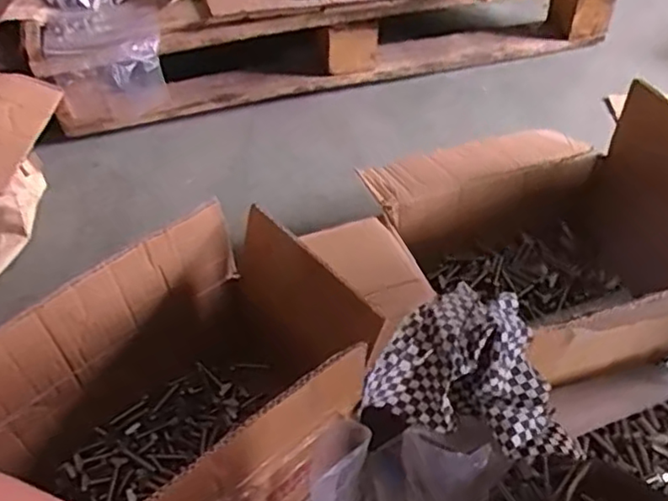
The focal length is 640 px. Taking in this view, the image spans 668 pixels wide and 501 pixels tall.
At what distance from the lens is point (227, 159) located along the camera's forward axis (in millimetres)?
1137

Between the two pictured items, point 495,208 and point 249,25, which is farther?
point 249,25

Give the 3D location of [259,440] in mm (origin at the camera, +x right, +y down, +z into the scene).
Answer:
(-64, 166, 548)

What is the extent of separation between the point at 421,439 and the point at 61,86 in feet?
2.861

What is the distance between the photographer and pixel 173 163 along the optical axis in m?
1.133

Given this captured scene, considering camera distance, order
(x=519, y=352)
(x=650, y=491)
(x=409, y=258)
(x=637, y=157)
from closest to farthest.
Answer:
(x=650, y=491), (x=519, y=352), (x=409, y=258), (x=637, y=157)

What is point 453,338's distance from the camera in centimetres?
63.7

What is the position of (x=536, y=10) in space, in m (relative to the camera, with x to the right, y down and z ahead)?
(0.467, -0.549, 1.515)

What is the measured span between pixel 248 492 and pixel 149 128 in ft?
2.805

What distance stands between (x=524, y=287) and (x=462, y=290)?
198mm

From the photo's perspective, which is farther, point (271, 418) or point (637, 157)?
point (637, 157)

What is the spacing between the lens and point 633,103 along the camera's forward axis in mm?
819

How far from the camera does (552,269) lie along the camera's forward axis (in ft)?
2.997

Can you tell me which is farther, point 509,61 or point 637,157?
point 509,61

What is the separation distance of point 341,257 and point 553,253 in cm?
36.6

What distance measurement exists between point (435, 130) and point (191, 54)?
0.456 m

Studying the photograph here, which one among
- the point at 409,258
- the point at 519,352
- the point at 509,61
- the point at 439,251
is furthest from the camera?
the point at 509,61

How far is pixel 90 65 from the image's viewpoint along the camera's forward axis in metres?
1.104

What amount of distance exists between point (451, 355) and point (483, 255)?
13.06 inches

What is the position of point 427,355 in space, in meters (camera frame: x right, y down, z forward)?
(0.096, 0.109, 0.652)

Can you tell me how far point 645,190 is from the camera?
841 mm

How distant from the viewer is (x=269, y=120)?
126.5 cm

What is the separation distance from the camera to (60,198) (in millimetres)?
1084
